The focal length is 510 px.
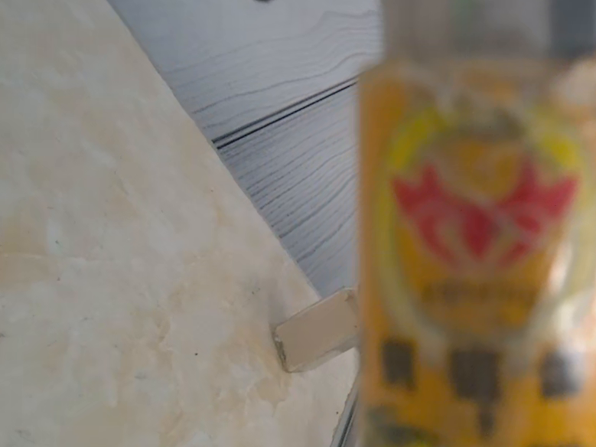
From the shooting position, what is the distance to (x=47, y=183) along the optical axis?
39.1 centimetres

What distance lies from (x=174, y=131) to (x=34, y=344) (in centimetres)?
25.1

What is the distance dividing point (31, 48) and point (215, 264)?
0.185 m

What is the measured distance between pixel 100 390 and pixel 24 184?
0.418 feet

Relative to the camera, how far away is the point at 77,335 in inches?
13.67

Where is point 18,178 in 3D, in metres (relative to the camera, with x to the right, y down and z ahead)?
(-0.155, -0.022, 0.377)

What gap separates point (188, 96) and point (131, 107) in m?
0.134

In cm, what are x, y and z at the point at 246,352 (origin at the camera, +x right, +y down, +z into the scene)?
(-3.7, 10.2, 45.5)

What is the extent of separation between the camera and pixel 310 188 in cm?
62.8

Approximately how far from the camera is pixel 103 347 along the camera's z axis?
356mm

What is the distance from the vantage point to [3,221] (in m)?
0.354

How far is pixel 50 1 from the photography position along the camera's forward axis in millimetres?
488

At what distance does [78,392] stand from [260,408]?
145 millimetres

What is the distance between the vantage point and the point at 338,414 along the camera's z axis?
51.4 cm

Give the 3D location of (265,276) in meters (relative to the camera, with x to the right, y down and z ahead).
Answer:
(-0.025, 0.051, 0.530)

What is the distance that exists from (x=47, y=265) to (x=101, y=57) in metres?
0.210

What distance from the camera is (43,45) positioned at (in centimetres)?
45.7

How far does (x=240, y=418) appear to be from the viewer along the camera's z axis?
0.409m
